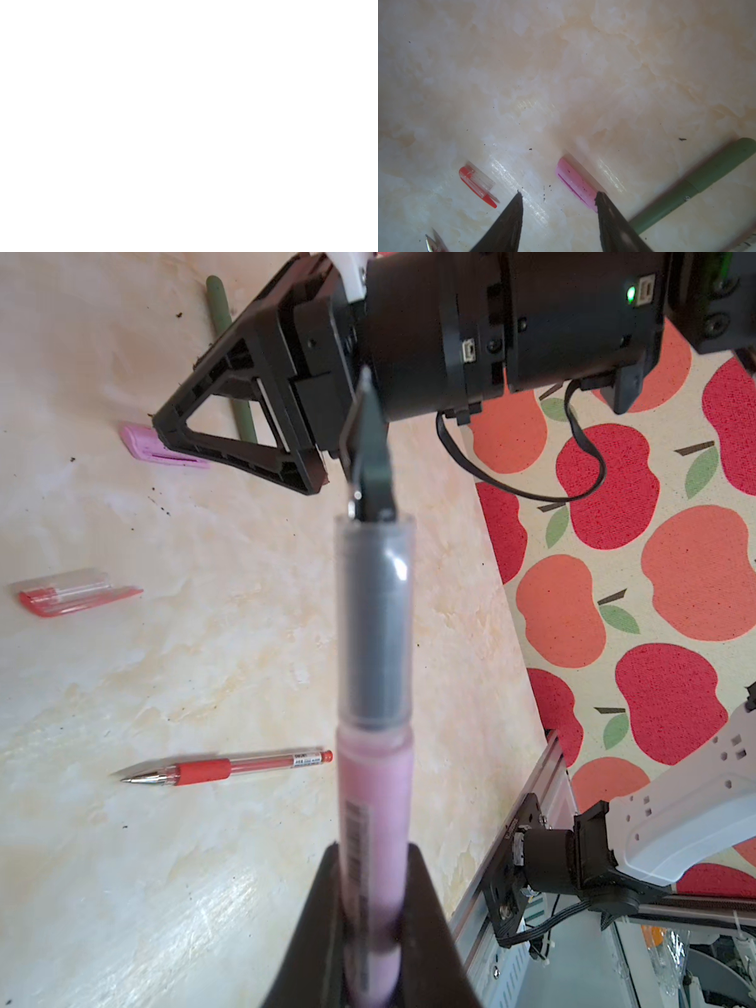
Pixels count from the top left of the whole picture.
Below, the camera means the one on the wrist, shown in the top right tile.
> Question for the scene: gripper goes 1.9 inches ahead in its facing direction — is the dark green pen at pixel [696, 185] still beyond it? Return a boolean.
false
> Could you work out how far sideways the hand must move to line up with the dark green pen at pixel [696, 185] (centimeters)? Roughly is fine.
right: 12 centimeters
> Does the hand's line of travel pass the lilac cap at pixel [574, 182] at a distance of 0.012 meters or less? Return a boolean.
false
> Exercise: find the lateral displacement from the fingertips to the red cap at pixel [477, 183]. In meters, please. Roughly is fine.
left: 0.09 meters
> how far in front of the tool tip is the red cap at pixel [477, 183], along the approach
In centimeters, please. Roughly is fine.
roughly 4 centimeters
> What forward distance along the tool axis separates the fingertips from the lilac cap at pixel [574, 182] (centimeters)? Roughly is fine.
roughly 3 centimeters
